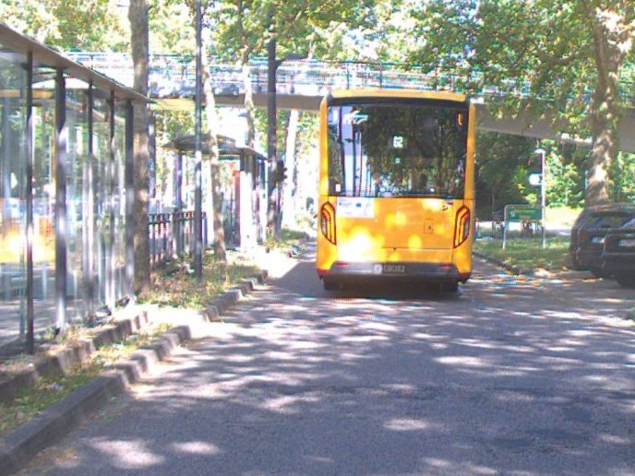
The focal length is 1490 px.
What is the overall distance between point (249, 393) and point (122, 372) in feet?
3.48

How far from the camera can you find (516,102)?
4685 cm

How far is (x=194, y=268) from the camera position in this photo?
29751mm

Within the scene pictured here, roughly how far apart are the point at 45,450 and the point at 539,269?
82.5ft

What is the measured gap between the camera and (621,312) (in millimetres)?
21629

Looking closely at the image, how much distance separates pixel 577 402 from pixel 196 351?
5.14 metres

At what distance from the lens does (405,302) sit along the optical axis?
23872 millimetres

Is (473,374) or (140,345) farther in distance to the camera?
(140,345)

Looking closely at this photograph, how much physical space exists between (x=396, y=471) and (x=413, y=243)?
48.4 feet

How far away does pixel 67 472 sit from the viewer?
867 centimetres

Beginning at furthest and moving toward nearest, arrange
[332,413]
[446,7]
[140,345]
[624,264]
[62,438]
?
1. [446,7]
2. [624,264]
3. [140,345]
4. [332,413]
5. [62,438]

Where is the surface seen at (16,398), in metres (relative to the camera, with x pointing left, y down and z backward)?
(2.09, 1.07, -10.59)

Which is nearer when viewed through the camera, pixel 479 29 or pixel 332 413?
pixel 332 413

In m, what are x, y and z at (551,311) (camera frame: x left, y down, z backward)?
(-3.53, 1.05, -22.32)

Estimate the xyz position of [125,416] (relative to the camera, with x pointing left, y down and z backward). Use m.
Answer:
(1.38, 1.23, -10.96)

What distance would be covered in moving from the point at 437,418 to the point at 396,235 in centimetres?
1255

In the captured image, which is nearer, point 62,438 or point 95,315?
point 62,438

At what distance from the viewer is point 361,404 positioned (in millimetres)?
11728

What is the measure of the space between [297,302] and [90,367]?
1090 centimetres

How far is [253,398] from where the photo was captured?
11927mm

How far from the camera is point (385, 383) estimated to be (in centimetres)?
1314

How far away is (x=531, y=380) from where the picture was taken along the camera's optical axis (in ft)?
43.4

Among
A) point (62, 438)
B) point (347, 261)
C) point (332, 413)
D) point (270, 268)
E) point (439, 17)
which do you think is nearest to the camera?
point (62, 438)
